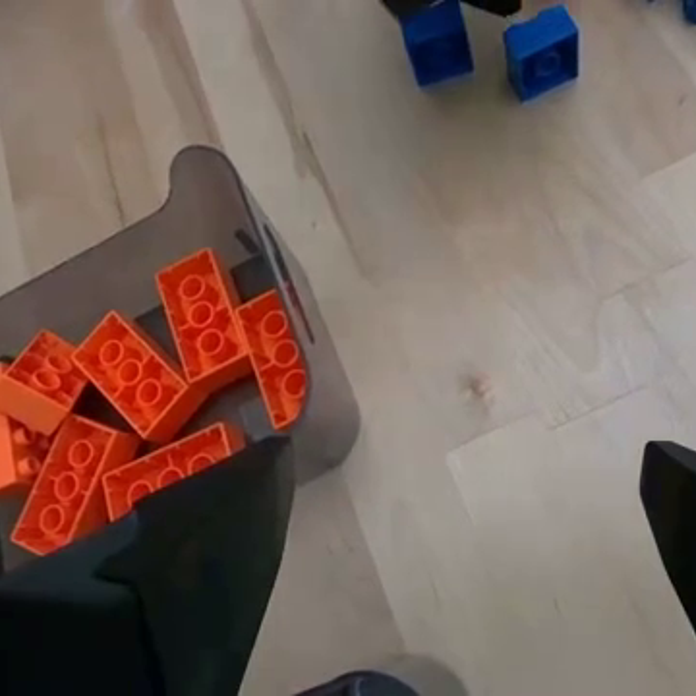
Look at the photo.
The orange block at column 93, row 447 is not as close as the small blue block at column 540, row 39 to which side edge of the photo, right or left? Right.
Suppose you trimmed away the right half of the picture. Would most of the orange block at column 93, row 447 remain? Yes.
